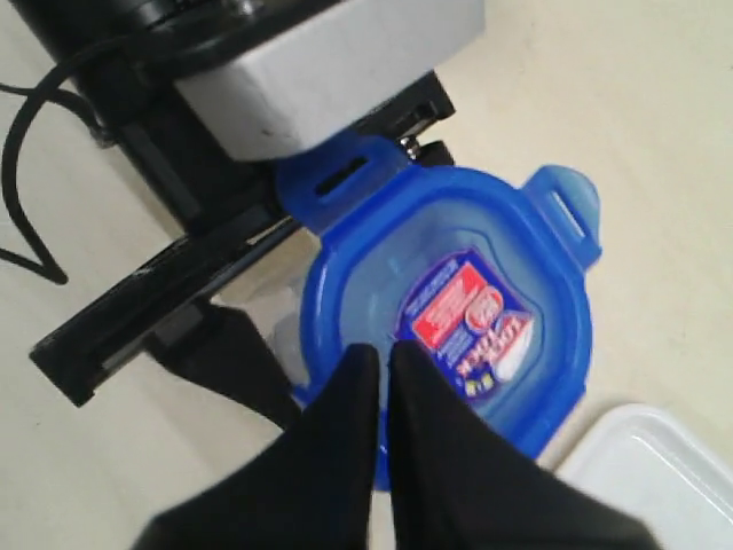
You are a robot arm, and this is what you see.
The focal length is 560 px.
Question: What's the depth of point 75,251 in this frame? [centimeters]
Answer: 31.7 cm

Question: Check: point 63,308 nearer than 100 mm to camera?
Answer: no

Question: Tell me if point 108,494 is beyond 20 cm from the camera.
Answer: yes

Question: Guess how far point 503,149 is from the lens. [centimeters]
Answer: 35.5 cm

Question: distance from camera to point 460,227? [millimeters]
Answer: 154 mm

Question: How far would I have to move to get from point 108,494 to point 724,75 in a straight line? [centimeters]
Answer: 45.5 cm

